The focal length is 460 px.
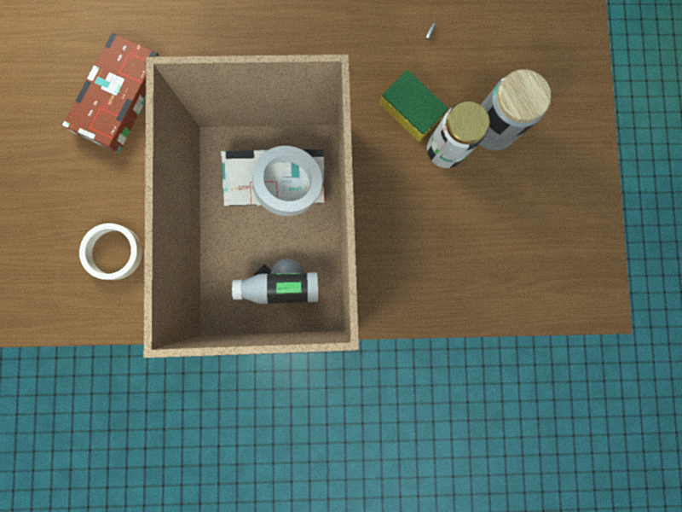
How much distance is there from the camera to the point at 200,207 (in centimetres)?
78.9

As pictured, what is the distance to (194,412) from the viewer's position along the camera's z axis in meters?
1.45

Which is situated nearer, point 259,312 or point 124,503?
point 259,312

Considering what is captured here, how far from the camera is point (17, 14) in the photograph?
0.81 meters

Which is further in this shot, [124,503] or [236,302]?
[124,503]

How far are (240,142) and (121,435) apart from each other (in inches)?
43.98

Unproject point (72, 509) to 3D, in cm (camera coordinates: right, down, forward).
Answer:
(-82.8, 78.1, 141.0)

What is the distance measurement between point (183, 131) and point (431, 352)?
1.08 m

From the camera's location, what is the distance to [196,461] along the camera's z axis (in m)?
1.44

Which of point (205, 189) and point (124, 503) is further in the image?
point (124, 503)

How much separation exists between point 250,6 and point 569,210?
0.68 meters

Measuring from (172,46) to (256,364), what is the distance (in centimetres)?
97.6

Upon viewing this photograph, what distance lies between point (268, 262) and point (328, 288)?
111mm

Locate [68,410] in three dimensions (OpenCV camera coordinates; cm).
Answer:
(-85.8, 48.7, 143.8)

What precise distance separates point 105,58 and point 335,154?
42.1 cm

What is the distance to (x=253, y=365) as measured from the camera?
1470mm

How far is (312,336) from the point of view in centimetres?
67.3

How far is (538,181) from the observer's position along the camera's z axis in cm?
81.6

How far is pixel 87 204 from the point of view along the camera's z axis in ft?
2.58

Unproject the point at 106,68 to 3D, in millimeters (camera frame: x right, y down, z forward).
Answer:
(-396, -316, 772)

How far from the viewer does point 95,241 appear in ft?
2.55
